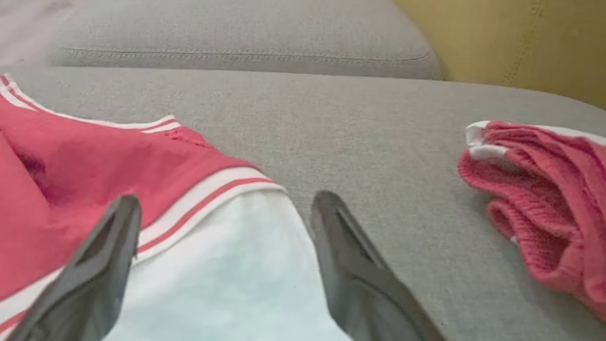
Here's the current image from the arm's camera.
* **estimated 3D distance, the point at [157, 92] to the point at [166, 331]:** 21.8 cm.
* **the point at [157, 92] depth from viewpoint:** 32.3 cm.
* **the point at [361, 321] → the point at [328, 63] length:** 50.8 cm.
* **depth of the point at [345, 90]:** 37.5 cm.
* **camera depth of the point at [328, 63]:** 56.1 cm.
